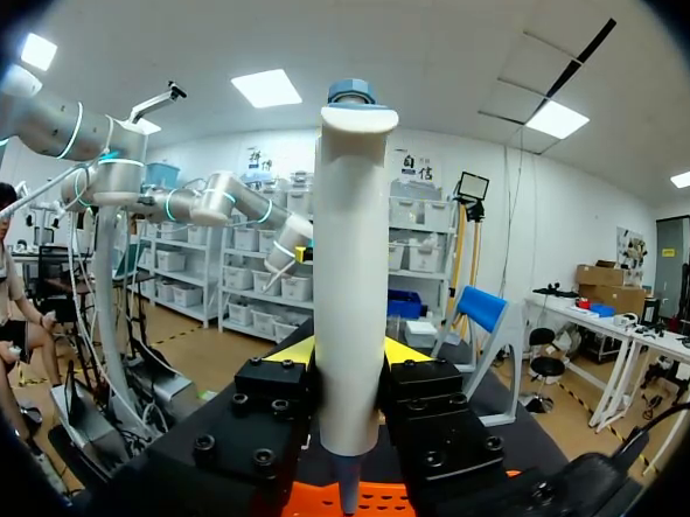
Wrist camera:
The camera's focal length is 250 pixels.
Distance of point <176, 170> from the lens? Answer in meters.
2.946

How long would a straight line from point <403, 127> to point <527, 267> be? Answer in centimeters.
231.0

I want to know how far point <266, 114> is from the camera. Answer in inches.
101.2

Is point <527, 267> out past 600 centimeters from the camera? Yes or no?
no

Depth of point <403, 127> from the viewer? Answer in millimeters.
2635

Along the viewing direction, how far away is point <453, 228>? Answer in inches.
80.4

